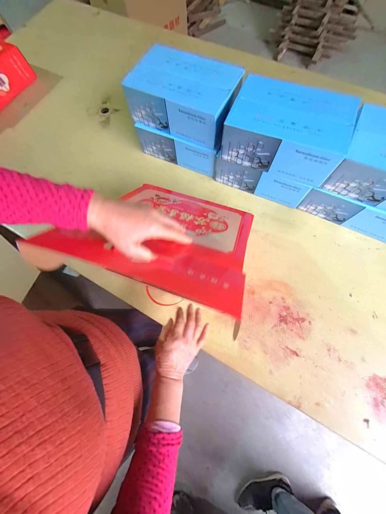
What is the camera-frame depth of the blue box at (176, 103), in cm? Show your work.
Opposite edges: (125, 76), (228, 111)
True size parallel to the image plane ~ 33.4 cm
Apparent size = sqrt((228 - 125)**2 + (111 - 76)**2) = 109 px
Focal length ~ 200 px
Depth = focal length * true size / apparent size = 200 * 33.4 / 109 = 61.3 cm
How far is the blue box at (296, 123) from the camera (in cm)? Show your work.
Opposite edges: (223, 124), (347, 151)
True size parallel to the image plane ~ 35.4 cm
Apparent size = sqrt((347 - 223)**2 + (151 - 124)**2) = 127 px
Depth = focal length * true size / apparent size = 200 * 35.4 / 127 = 55.7 cm
